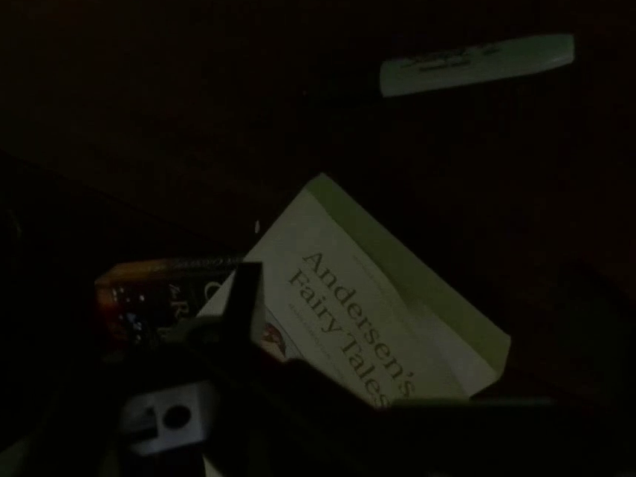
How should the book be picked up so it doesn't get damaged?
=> Grip it gently, without bending the cover.
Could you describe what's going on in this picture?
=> It is a very dim view of a dark surface with a pale book titled Andersen's Fairy Tales, a marker with a light body, and a reddish-orange box. Dark parts of what looks like a gripper cover some of the lower part of the view, overlapping the book and the box.
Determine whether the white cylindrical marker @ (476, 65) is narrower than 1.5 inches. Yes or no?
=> Yes
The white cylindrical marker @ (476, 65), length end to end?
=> 5.2 inches
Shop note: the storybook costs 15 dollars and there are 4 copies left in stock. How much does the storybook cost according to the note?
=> The storybook costs 15 dollars.
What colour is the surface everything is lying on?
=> Very dark, almost black.
